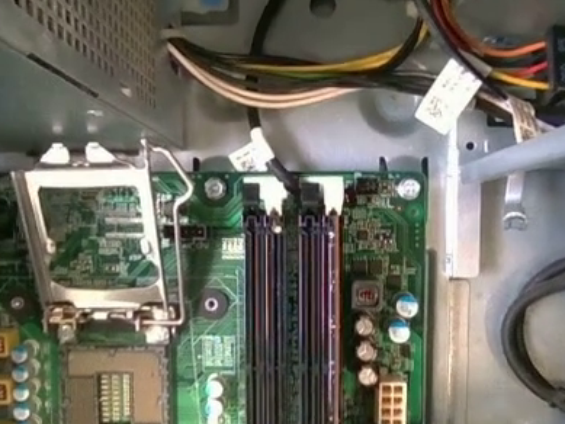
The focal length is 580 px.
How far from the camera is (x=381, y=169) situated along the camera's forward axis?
0.723ft

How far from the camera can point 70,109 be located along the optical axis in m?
0.144

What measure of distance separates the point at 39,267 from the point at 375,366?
0.126 metres

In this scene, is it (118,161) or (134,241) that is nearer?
(118,161)

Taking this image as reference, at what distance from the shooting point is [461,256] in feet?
0.707

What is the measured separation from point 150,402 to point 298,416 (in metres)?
0.056

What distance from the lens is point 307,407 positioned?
0.206 m

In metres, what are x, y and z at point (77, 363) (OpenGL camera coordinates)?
(-0.077, -0.057, -0.214)

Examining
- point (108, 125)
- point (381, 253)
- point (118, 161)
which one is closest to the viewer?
point (108, 125)

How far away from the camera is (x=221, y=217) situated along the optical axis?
8.48 inches

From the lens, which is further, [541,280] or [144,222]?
[541,280]

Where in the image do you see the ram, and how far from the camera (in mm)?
(331,349), 202 mm

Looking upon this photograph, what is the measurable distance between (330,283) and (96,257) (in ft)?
0.291

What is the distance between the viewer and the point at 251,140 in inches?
8.53

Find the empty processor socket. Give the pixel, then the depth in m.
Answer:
[111,394], 0.215 m

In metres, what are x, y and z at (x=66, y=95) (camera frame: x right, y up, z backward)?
(-0.048, 0.026, -0.131)

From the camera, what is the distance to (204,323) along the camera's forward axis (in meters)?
0.215

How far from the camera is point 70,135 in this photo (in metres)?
0.181
